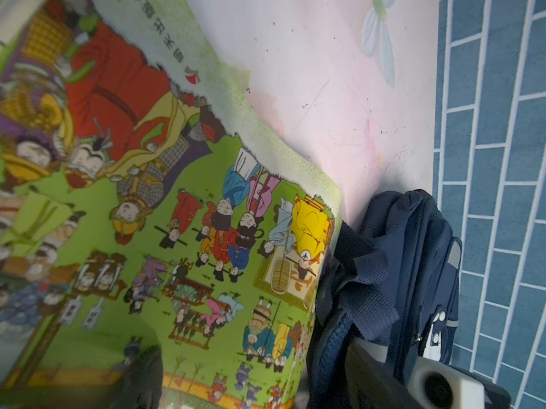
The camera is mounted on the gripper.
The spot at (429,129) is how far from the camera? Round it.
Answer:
Around 15 inches.
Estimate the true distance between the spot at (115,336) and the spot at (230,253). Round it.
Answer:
Around 2 inches.
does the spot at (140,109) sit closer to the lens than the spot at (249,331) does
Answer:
Yes.
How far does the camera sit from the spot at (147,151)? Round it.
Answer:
Around 3 inches.
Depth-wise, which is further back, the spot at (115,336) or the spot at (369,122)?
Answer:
The spot at (369,122).
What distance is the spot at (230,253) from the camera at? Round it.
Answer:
Around 4 inches.
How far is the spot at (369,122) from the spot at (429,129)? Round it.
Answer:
Around 9 inches.
